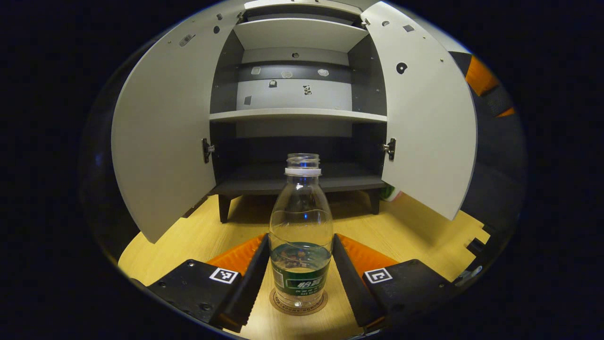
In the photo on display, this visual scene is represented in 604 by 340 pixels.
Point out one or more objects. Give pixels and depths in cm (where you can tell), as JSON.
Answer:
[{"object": "coaster", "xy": [298, 311]}, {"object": "bottle", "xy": [301, 231], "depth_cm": 10.1}]

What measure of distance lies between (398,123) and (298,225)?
0.36 metres

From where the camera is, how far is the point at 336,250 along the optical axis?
0.12 meters

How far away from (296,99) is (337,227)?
1.809 ft

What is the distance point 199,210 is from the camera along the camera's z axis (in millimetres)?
420

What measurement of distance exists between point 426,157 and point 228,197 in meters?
0.49

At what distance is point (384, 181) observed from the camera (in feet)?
1.24

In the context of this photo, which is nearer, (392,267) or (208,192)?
(392,267)

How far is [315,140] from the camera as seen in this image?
589mm

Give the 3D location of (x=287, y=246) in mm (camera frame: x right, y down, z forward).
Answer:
(-11, 63, 101)

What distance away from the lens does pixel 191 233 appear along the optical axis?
12.00 inches

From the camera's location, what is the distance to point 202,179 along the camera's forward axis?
0.27 metres

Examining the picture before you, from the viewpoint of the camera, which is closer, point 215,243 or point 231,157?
point 215,243

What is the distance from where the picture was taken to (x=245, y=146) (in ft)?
1.82

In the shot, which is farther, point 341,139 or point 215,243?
point 341,139

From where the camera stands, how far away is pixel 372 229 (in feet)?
1.18

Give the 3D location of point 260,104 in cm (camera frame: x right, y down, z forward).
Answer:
(-16.5, -31.6, 54.2)
